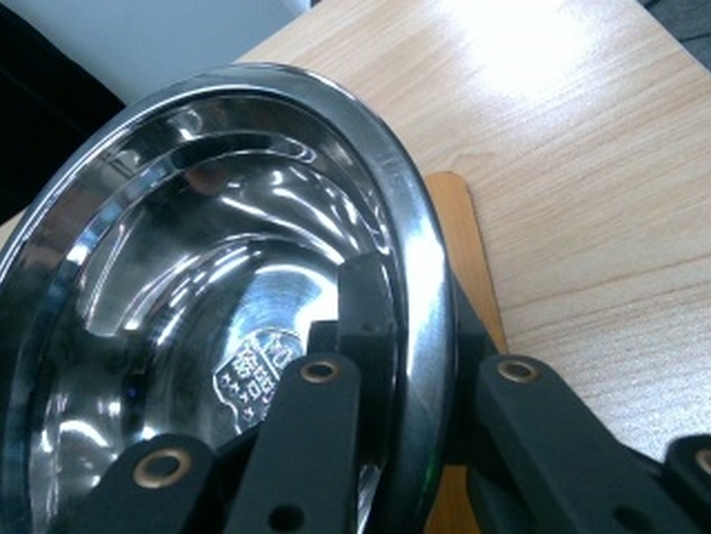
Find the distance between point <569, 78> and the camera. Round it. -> 18 cm
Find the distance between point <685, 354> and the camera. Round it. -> 12 cm
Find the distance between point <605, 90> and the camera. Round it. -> 17 cm
